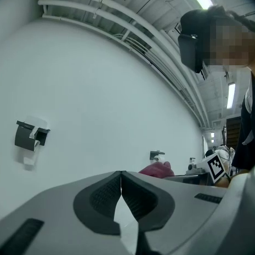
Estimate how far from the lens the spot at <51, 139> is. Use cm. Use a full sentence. The range from the camera to the spot at <51, 139> is 39.2 centimeters.
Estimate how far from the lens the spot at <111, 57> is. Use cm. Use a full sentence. The range from the camera to the spot at <111, 57> is 82.8 centimeters.
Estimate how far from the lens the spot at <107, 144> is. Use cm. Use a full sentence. The range from the camera to the spot at <107, 144> is 62.1 centimeters.
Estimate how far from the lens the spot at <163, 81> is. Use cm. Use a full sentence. The range from the camera to the spot at <163, 81> is 152.9 centimeters.
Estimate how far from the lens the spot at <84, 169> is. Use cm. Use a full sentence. The range from the camera to the spot at <84, 169> is 48.3 centimeters.
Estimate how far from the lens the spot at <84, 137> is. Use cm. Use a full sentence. The range from the camera to the spot at <84, 137> is 52.5 centimeters.
